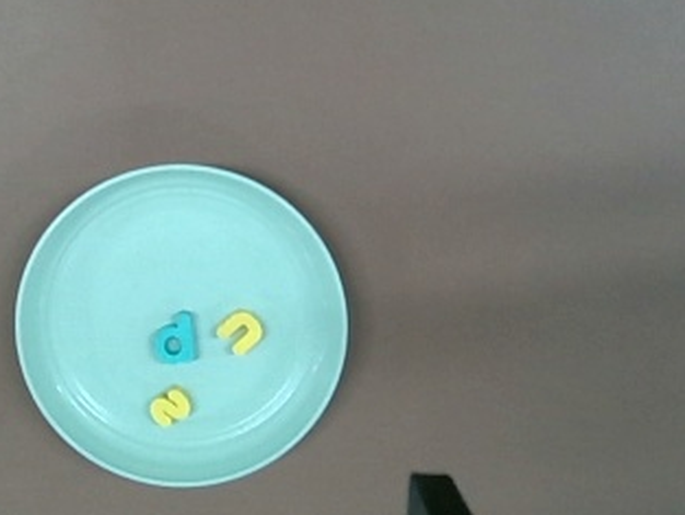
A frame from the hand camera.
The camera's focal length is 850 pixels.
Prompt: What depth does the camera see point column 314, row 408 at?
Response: Its depth is about 52.2 cm.

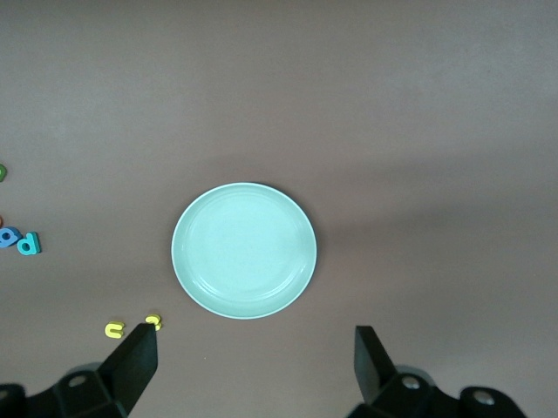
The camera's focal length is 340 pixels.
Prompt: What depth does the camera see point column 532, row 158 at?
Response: Its depth is about 47.4 cm.

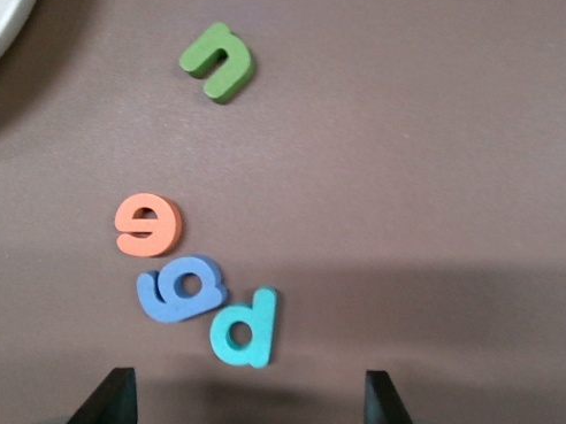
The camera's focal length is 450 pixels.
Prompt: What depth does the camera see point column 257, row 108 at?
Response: Its depth is about 18.3 cm.

